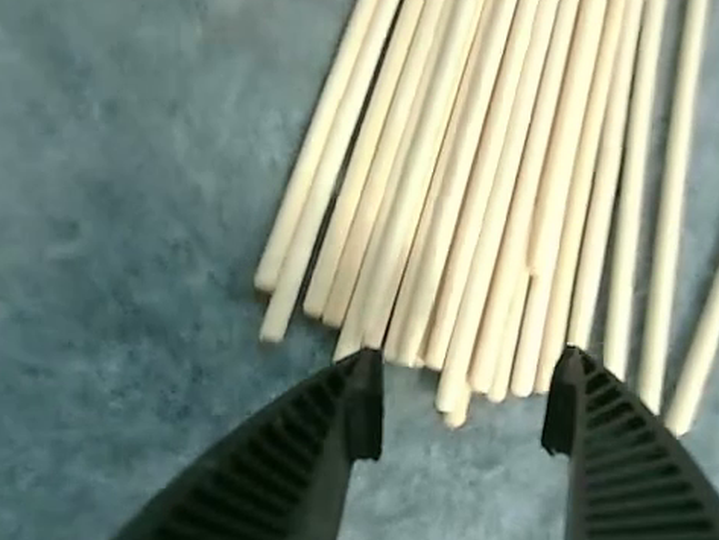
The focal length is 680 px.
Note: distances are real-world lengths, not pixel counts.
- range the spot at column 251, row 125 to the spot at column 91, row 368: 8.1 cm
- camera-to-spot at column 660, row 66 distance: 22.8 cm
- estimated depth of the spot at column 417, row 201: 19.5 cm
- farther from viewpoint the spot at column 718, row 122 vs the spot at column 347, row 285: The spot at column 718, row 122
- the spot at column 347, row 285 / the spot at column 417, row 201 distance: 3.1 cm
- measured depth of the spot at column 251, row 125: 20.8 cm
